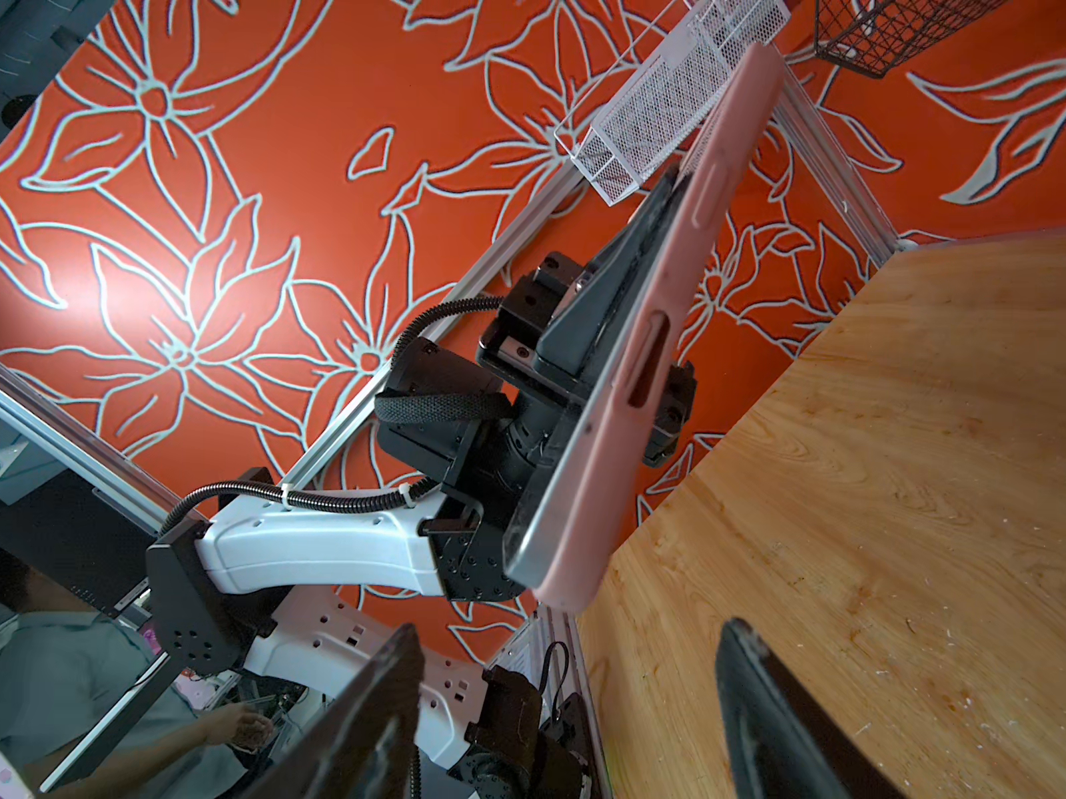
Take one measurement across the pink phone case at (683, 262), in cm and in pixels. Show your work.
Physical span ≈ 14.0 cm
Edges: (548, 604), (770, 47)
Span in the image = √((770 − 548)² + (604 − 47)²) = 600 px
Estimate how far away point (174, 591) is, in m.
0.32
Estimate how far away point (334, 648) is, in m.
0.37
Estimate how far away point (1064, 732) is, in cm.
24.9
